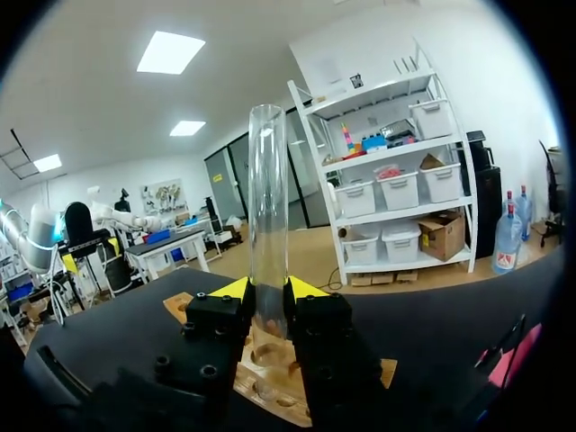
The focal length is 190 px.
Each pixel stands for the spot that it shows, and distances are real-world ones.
**What is the direct line distance between pixel (310, 72) and pixel (127, 137)?**
A string stretched from pixel (310, 72) to pixel (127, 137) would measure 11.1 ft.

**depth of pixel (310, 72)**
From the viewpoint of this photo, pixel (310, 72) is 5.2 ft away.

**How far are pixel (229, 49) and pixel (425, 259) from each other?**
From pixel (229, 49) to pixel (425, 259) it is 9.5 ft.

**So how far away from us is pixel (342, 55) in this picture?**
In this image, the depth of pixel (342, 55) is roughly 4.4 ft.

**If I'm looking through this camera, how far away is pixel (251, 90)?**
Along the camera's viewing axis, pixel (251, 90) is 9.3 ft out.

**What's the depth of pixel (214, 159) in this frame?**
The distance between the lens and pixel (214, 159) is 15.5 ft.

**Distance of pixel (229, 49) from camera < 3 ft? Write 1 for yes and 0 for no.**
0

